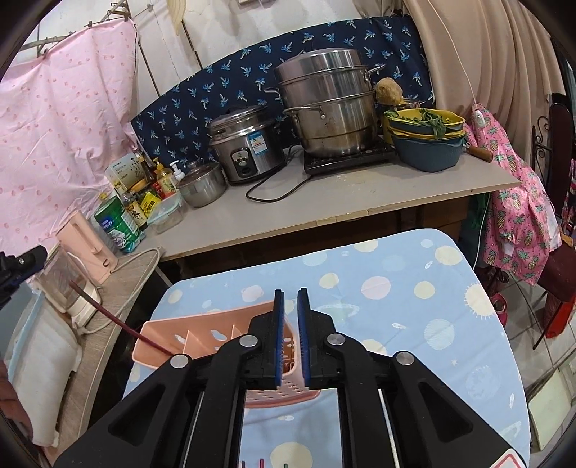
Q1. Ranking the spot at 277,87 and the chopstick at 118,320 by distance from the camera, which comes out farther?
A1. spot at 277,87

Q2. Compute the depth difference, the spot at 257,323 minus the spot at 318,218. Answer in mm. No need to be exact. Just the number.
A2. -397

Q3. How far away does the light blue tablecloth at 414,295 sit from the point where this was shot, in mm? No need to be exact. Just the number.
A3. 300

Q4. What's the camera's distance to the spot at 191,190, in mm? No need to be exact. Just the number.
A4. 733

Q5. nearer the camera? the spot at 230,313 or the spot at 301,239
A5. spot at 230,313

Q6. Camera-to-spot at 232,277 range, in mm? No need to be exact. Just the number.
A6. 480

